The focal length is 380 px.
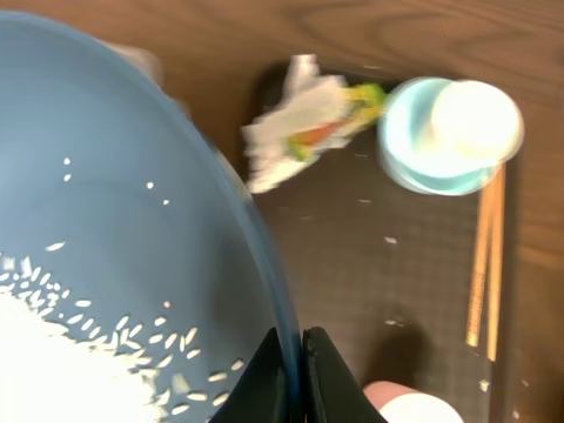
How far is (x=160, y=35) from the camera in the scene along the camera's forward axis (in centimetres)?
41.9

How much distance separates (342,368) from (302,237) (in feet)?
1.024

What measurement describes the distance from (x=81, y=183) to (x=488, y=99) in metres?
0.333

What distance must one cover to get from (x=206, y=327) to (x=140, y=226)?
0.040 metres

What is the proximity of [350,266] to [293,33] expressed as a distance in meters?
0.267

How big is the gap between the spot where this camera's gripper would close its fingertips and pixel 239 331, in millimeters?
27

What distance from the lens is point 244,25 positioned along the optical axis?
1.406 feet

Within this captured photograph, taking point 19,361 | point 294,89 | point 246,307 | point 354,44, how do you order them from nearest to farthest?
point 246,307, point 19,361, point 294,89, point 354,44

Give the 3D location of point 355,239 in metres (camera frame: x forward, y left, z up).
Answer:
(0.386, -0.075, -0.028)

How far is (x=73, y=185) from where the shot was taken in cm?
13.4

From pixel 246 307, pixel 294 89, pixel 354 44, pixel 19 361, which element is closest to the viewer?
pixel 246 307

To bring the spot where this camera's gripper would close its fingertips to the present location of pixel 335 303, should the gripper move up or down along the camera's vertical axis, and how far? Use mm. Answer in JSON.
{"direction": "down", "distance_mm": 56}

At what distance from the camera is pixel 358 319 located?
0.371 m

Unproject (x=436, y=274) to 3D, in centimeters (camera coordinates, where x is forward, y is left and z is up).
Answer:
(38.4, -15.8, -6.4)

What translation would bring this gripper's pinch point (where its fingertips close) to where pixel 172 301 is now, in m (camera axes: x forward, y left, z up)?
(0.033, 0.038, 0.004)

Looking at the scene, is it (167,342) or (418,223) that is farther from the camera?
(418,223)

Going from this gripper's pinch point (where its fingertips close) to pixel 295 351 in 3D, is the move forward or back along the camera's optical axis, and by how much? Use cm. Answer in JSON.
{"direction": "back", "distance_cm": 2.0}

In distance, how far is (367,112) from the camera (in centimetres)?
39.2

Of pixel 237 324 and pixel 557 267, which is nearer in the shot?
pixel 237 324

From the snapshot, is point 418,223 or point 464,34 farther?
point 464,34

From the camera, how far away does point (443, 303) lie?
379 mm

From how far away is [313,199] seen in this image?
0.390 metres

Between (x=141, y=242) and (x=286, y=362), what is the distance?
7.6cm

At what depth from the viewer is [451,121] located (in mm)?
324

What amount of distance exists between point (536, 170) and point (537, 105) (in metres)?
0.081

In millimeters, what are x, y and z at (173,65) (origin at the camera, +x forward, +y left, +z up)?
(413, 117, 158)

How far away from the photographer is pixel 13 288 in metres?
0.138
